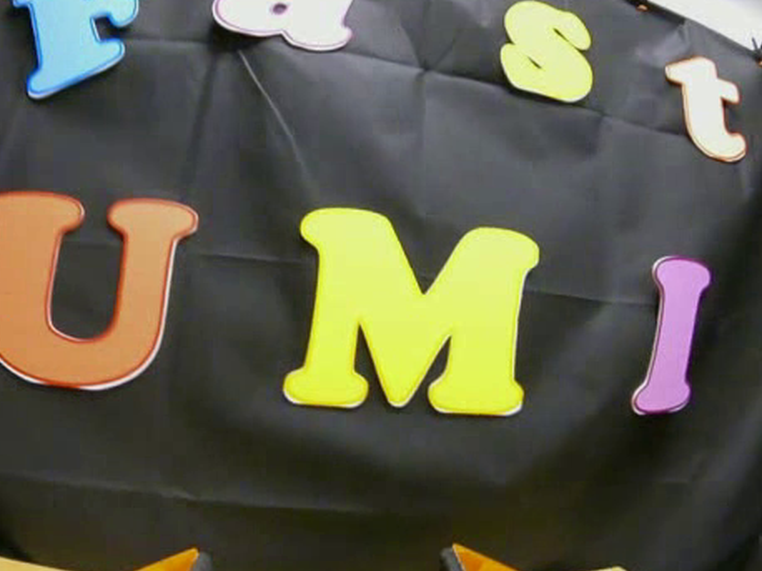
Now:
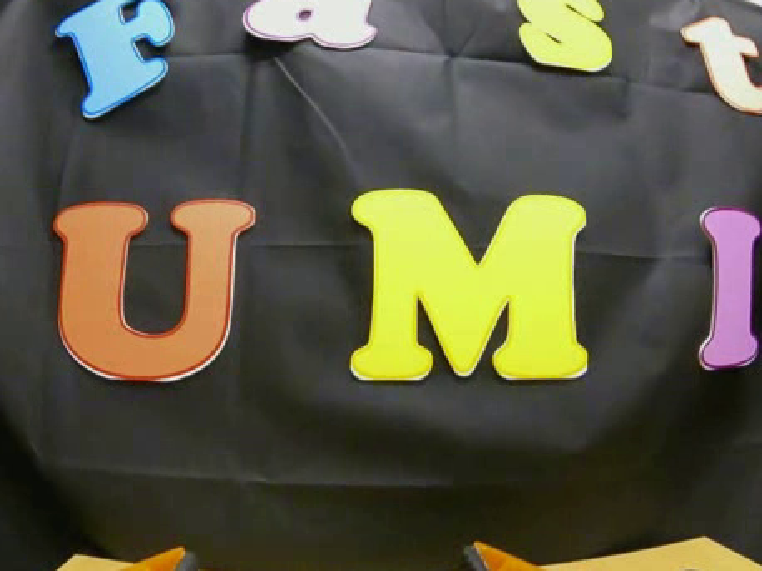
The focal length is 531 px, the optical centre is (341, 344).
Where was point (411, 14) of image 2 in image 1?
[391, 20]
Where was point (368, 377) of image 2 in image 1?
[300, 400]
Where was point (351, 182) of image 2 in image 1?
[303, 195]
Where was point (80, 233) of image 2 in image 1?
[11, 223]
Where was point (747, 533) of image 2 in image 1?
[660, 567]
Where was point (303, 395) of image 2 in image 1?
[232, 413]
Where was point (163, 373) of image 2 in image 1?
[89, 381]
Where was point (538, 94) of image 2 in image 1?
[508, 118]
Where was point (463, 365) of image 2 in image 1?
[398, 395]
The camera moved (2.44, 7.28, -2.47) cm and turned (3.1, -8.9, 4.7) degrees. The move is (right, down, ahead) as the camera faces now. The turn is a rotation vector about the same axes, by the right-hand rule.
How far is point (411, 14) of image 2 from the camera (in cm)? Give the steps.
In image 1: (391, 20)
Lens distortion: too large to triangulate
Depth by eye: about 70.5 cm
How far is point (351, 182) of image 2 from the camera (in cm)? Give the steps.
In image 1: (303, 195)
Lens distortion: too large to triangulate
Depth by eye: about 71.5 cm
